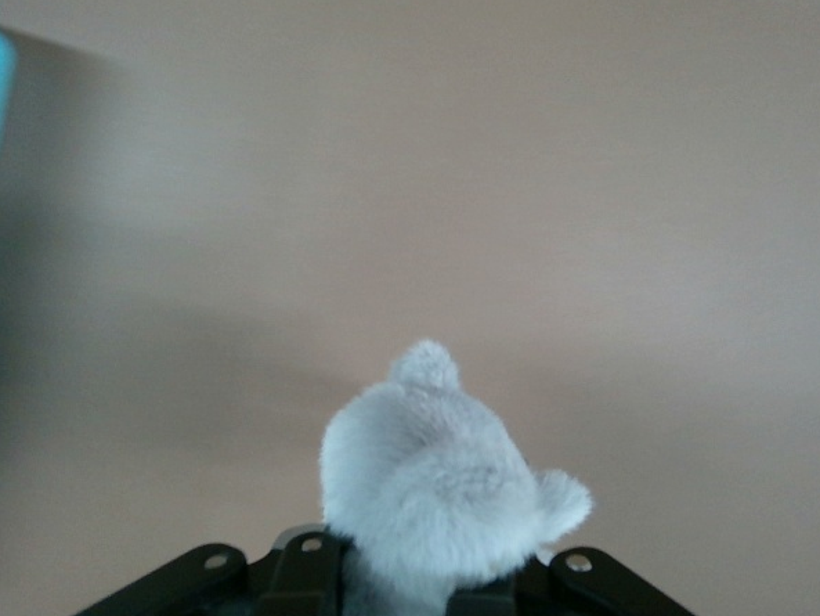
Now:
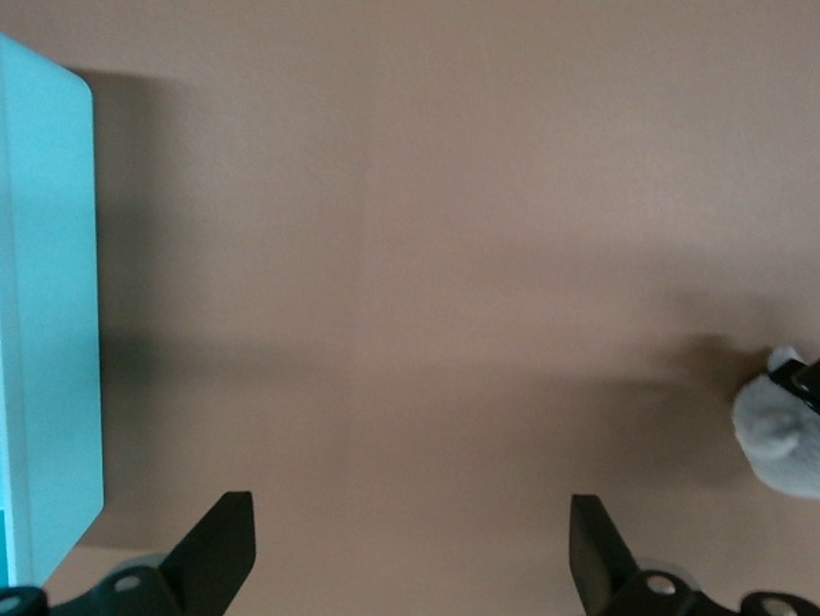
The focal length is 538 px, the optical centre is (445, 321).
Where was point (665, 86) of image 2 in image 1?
[623, 162]
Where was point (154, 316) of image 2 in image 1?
[26, 306]
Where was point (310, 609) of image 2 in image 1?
out of view
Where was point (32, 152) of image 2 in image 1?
out of view
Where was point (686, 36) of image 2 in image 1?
[649, 117]
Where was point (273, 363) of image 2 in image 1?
[152, 382]
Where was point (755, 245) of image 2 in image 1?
[699, 342]
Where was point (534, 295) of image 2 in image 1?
[456, 356]
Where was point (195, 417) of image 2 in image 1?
[48, 429]
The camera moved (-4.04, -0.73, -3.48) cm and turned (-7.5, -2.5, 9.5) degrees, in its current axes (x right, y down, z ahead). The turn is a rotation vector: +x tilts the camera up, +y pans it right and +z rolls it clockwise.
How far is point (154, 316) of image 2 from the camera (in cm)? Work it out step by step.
Same point in image 1: (26, 306)
Lens distortion: small
Without the rotation = (26, 306) rotated by (7.5, 2.5, -9.5) degrees = (58, 303)
Shift in x = 58 − 154 = -96 px
Pixels from centre = 58 − 445 = -387 px
Depth = (focal length × move right − pixels from centre × move ahead) / shift = (538 × (-4.04) − (-387) × (-3.48)) / (-96) = (-2173.52 − 1346.76) / (-96) = -3520.28 / (-96) = 36.7 cm
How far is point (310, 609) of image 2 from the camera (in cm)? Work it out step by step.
Same point in image 1: out of view, so can't triangulate
Depth by eye ≈ 42.1 cm
